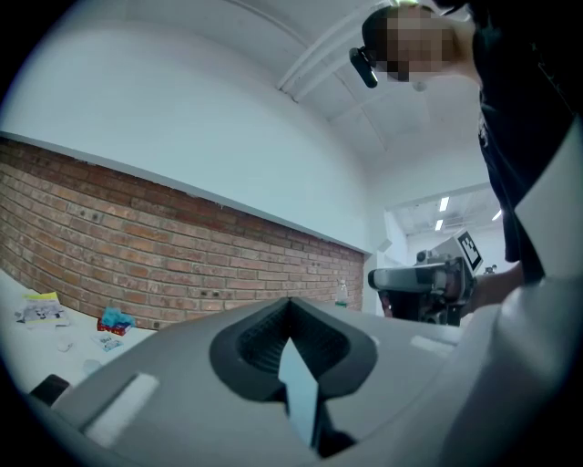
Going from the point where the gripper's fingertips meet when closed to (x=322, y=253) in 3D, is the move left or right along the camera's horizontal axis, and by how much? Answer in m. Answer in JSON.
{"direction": "right", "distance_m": 0.281}

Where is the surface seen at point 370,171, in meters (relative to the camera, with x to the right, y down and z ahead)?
(1.340, -1.016, 1.964)

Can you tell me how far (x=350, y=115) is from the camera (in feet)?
4.61

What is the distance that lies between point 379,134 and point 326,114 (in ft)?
2.99

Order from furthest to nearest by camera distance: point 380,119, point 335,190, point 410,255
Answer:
point 410,255 > point 380,119 > point 335,190

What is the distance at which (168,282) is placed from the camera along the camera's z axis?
47.6 centimetres

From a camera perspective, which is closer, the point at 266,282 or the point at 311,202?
the point at 266,282

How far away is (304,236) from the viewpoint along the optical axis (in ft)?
3.49

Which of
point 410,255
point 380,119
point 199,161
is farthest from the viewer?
point 410,255

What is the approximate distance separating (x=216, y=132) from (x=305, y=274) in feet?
3.52

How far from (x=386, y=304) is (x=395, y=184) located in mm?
2177

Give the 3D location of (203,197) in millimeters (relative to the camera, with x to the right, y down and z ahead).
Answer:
(-409, -174, 590)

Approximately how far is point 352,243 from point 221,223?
45.63 inches

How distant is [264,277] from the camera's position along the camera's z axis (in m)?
0.80

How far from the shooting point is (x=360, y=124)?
1503 millimetres

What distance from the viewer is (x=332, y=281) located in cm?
121.5

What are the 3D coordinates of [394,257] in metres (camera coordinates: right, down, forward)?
(2.433, 0.554, 2.683)

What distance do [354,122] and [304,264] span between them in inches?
78.98

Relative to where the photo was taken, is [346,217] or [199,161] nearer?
[199,161]

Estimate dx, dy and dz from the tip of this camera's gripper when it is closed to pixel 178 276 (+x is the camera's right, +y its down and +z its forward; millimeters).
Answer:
(-505, 143, 402)

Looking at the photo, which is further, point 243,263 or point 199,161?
point 243,263

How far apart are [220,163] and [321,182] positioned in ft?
2.62

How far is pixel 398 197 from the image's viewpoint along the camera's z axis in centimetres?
157.4

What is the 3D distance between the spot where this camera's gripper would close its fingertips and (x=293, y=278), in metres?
0.87

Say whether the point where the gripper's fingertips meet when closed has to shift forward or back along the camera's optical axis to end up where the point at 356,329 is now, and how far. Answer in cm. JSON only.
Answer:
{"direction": "back", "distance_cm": 5.2}

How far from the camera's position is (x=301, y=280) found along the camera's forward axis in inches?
38.70

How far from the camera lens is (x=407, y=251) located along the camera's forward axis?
457.4 centimetres
